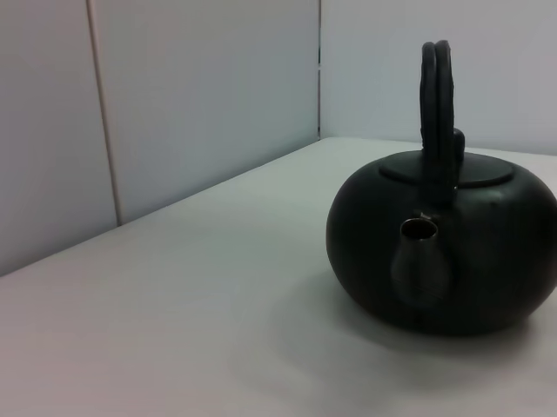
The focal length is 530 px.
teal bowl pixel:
Not in view
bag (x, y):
No bag in view
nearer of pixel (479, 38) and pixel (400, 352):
Pixel (400, 352)
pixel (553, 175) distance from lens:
22.5 in
